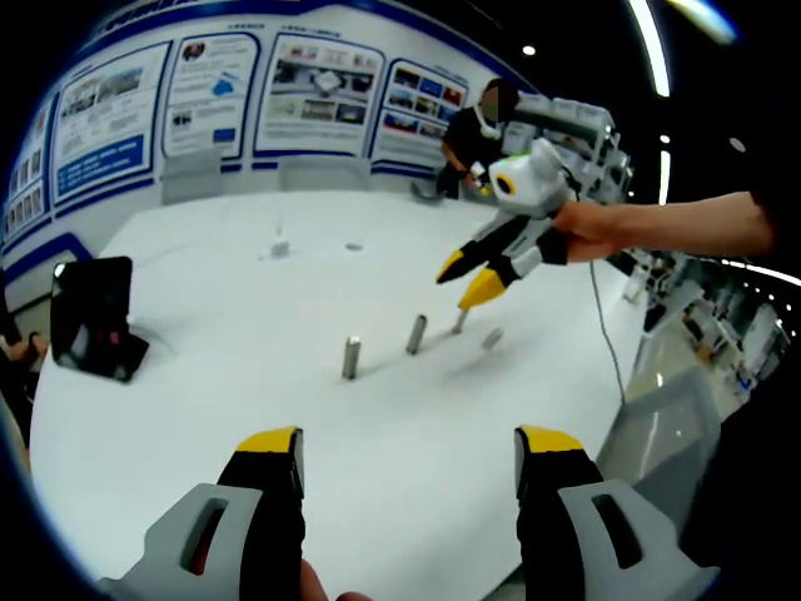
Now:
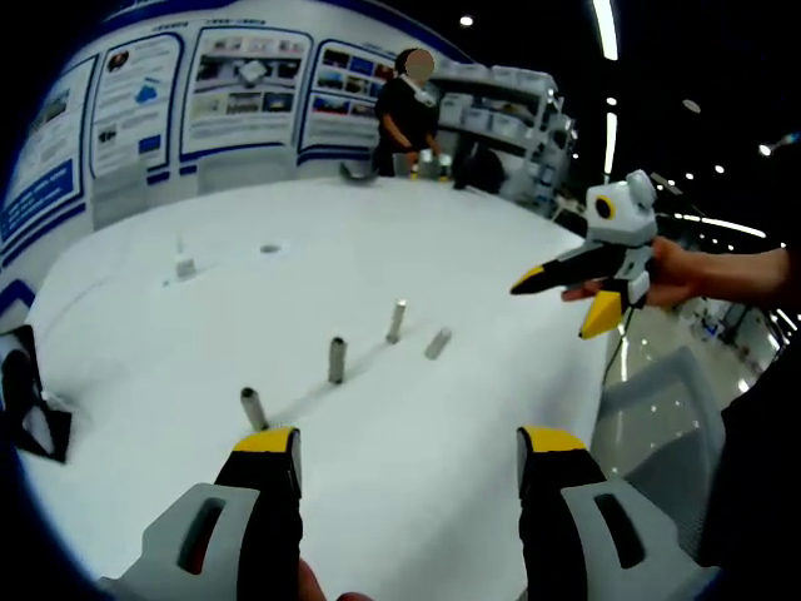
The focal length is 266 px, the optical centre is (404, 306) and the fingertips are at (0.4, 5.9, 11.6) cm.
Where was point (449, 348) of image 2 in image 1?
[500, 344]
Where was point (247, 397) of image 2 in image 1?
[350, 346]
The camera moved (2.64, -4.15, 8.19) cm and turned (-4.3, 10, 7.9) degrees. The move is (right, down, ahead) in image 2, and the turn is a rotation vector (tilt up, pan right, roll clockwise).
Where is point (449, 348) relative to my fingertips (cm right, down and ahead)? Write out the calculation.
Same point in image 1: (500, 344)
Lens distortion: small
Corrected for the turn = (500, 344) rotated by (4.3, -10, -7.9) degrees = (453, 313)
Parallax in y = 313 − 348 = -35 px
Pixels from centre = 313 − 306 = 7 px
Depth = (focal length × move down − pixels from centre × move ahead) ÷ parallax = (266 × (-4.15) − 7 × 8.19) ÷ (-35) = (-1103.9 − 57.33) ÷ (-35) = -1161.23 ÷ (-35) = 33.2 cm
Right of the camera = (x − centre x) × depth ÷ focal length = (449 − 404) × 33.2 ÷ 266 = 5.6 cm
Down from the camera = (y − centre y) × depth ÷ focal length = (348 − 306) × 33.2 ÷ 266 = 5.2 cm
From the fingertips = (right, down, depth) − fingertips = (5.6, 5.2, 33.2) − (0.4, 5.9, 11.6) = (5.2, -0.7, 21.6) cm
If I closed now, would that point be between the fingertips? no
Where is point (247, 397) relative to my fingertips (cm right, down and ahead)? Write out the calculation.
Same point in image 1: (350, 346)
Lens distortion: too large to triangulate
Depth by eye ≈ 16.3 cm
Right of the camera ≈ -11.6 cm
Down from the camera ≈ 6.7 cm
From the fingertips = (right, down, depth) − fingertips = (-11.6, 6.7, 16.3) − (0.4, 5.9, 11.6) = (-12.0, 0.8, 4.7) cm
If I closed now, would that point be between the fingertips? no
